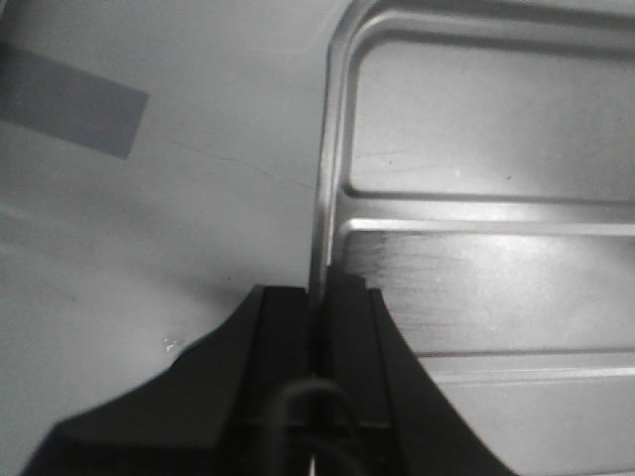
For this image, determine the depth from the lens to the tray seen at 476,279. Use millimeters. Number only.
157
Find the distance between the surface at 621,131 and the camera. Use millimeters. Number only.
156
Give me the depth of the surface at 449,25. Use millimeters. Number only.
140
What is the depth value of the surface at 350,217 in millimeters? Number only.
144
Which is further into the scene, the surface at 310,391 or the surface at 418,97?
surface at 418,97
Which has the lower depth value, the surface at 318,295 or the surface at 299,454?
surface at 299,454
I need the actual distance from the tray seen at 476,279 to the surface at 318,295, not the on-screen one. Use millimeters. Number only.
68
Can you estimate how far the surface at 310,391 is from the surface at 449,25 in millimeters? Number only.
110
